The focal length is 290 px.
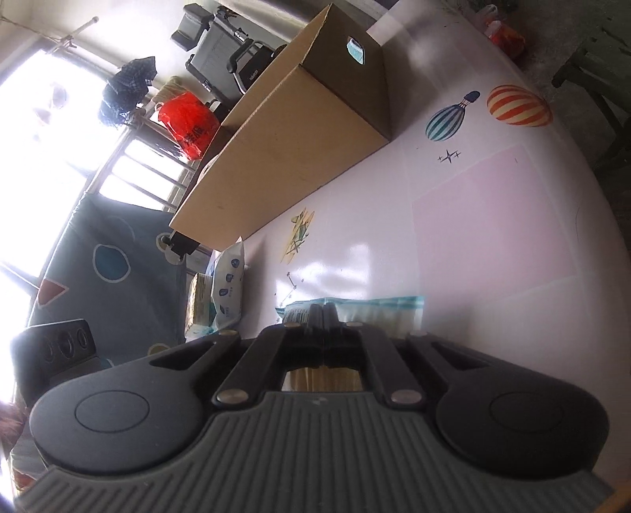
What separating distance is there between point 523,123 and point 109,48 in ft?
8.752

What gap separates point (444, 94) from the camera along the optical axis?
252 millimetres

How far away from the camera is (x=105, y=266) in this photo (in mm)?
1287

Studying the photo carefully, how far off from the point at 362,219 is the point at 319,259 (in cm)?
6.0

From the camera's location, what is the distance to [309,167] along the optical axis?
0.326m

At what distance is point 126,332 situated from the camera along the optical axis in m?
1.258

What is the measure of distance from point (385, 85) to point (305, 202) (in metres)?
0.188

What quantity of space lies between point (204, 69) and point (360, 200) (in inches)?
61.80

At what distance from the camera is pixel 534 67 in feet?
2.283

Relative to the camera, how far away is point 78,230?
1.218m

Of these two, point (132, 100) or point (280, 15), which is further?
point (132, 100)

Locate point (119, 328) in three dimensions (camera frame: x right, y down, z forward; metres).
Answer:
(-1.044, 0.444, 1.243)

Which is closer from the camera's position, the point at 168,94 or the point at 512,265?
the point at 512,265

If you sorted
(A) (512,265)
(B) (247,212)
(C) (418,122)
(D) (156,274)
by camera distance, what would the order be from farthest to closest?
(D) (156,274)
(B) (247,212)
(C) (418,122)
(A) (512,265)

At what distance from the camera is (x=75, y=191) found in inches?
55.43

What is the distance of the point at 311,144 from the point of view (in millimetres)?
295

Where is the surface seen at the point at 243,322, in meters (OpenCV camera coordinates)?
(-0.097, 0.101, 0.361)

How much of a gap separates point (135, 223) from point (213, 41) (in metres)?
1.090

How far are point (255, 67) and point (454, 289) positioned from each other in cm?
130.5

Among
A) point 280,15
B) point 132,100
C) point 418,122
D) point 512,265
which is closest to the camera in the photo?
point 512,265

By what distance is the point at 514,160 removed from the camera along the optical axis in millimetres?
167

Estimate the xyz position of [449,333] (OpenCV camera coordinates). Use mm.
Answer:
(77, 53, 158)

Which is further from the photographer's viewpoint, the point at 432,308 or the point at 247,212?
the point at 247,212
